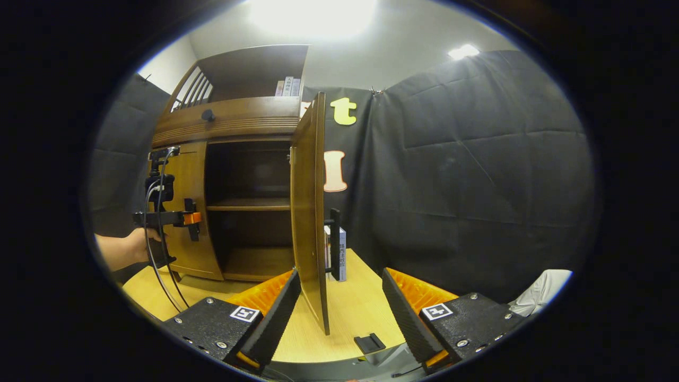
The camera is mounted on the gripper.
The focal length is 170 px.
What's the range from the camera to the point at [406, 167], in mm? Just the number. 865
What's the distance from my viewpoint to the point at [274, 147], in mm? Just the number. 561
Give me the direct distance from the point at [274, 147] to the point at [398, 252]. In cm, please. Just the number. 83.8
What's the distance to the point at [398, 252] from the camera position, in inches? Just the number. 33.4
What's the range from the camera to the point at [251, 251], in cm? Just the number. 70.8
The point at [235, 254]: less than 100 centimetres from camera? Yes
